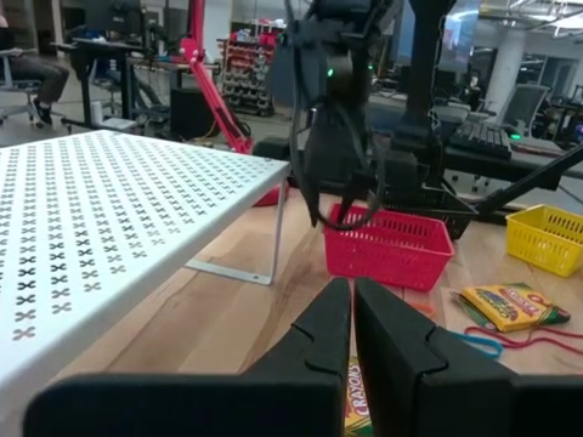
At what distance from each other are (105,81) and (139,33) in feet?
1.680

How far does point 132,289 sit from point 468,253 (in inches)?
20.48

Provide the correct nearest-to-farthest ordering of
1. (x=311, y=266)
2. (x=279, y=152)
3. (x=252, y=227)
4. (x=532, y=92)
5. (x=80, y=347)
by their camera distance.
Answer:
1. (x=80, y=347)
2. (x=279, y=152)
3. (x=311, y=266)
4. (x=252, y=227)
5. (x=532, y=92)

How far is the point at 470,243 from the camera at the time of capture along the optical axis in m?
0.610

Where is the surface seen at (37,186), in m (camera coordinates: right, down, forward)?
(-0.168, -0.021, 0.270)

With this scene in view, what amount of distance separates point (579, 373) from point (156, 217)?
15.44 inches

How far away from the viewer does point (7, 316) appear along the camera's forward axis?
5.82 inches

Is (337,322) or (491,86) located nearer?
(337,322)

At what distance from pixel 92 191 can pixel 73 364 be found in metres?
0.142

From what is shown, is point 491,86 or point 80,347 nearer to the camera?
point 80,347

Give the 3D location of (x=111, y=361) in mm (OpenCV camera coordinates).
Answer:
(-143, 114, 320)

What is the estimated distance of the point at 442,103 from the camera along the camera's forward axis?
1299mm

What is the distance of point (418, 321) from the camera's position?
0.248 ft

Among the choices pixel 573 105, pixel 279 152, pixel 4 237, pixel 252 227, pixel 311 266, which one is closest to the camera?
pixel 4 237

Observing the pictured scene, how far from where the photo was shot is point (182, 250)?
215mm

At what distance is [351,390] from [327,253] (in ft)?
0.620

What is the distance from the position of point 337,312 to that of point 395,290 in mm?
395

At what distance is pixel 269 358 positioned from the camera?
0.063 m

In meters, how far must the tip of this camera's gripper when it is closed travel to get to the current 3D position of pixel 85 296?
0.116

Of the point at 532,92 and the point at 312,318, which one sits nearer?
the point at 312,318

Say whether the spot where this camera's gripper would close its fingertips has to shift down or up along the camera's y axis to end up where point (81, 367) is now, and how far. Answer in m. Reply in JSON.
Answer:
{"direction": "down", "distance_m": 0.095}

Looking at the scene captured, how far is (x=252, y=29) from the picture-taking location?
370.0 centimetres

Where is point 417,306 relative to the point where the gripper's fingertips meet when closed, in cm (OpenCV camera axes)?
(12.3, 7.8, 32.0)

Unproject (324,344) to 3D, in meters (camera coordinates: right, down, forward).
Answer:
(0.006, 0.021, 0.066)

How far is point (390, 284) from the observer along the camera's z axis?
0.461 metres

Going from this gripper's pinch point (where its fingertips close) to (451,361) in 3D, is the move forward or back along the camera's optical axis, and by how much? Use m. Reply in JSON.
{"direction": "back", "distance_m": 0.049}

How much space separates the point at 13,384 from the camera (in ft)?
0.411
